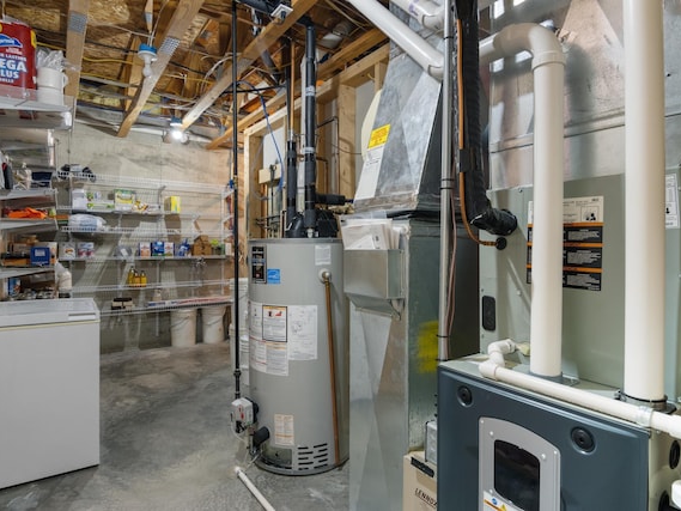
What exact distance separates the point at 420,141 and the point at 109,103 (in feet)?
14.2

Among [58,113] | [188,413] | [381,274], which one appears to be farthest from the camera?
[188,413]

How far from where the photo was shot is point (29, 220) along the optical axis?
2.75 m

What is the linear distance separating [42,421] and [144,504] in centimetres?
74

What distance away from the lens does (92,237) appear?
177 inches

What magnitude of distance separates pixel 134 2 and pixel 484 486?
11.3ft

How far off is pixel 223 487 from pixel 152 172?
156 inches

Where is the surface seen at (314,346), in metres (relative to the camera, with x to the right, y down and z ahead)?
(-0.14, 0.50, 2.15)

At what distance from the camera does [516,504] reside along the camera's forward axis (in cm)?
81

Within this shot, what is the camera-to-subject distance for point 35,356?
209cm

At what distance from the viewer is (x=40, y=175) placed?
3378 millimetres

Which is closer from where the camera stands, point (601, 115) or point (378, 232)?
point (601, 115)

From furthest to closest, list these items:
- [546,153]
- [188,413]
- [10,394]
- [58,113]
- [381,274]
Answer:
[188,413] > [58,113] > [10,394] > [381,274] > [546,153]

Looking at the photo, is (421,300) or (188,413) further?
(188,413)

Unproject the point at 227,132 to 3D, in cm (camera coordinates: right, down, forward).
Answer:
(-128, -140, 449)

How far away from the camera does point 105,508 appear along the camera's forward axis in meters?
1.88

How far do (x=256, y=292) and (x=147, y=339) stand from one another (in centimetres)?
328

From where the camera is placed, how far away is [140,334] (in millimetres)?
4758

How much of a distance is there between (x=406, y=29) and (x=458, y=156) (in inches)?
31.0

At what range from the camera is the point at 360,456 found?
5.18 feet

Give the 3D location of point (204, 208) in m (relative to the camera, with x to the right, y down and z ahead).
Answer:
(-1.81, -0.62, 5.24)

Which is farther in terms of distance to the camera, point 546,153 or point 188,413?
point 188,413

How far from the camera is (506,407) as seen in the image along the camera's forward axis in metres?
0.83
